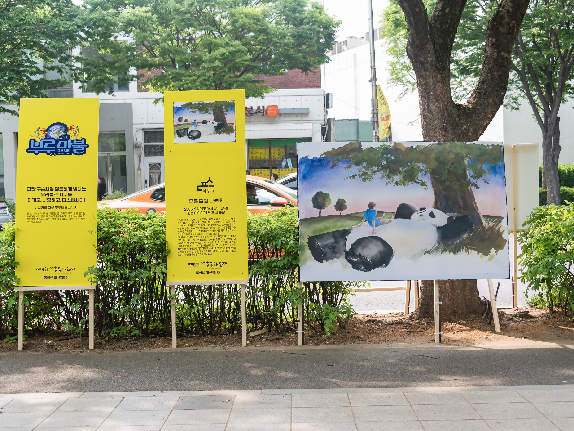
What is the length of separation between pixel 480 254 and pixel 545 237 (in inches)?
34.8

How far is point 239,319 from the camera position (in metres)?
5.70

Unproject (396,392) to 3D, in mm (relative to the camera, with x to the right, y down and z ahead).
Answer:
(876, 1413, 4045)

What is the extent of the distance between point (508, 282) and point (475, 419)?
620 cm

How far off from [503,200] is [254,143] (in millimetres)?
22039

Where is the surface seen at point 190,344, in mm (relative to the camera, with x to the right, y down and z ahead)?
(-1037, 1385, 5442)

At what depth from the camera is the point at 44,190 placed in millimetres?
5375

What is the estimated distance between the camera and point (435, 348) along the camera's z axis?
5.17 m

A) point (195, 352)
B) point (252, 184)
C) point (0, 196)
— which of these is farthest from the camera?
point (0, 196)

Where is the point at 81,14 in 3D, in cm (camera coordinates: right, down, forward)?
(-748, -730, 1853)

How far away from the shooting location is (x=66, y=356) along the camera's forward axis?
16.9 feet

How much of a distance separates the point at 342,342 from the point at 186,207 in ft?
7.22

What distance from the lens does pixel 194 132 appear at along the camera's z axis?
17.4 ft

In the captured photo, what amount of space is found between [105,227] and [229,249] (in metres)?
1.34

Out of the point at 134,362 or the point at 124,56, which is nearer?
the point at 134,362

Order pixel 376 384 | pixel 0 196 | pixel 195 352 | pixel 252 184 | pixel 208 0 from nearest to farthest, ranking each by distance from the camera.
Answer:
pixel 376 384 → pixel 195 352 → pixel 252 184 → pixel 208 0 → pixel 0 196

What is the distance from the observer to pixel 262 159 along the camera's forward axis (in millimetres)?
26924

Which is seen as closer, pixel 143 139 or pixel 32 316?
pixel 32 316

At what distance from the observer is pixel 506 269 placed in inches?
209

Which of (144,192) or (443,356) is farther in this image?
(144,192)

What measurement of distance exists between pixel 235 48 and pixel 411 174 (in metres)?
14.8

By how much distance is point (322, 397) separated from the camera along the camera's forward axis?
3.95 meters

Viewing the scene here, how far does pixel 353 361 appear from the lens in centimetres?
484
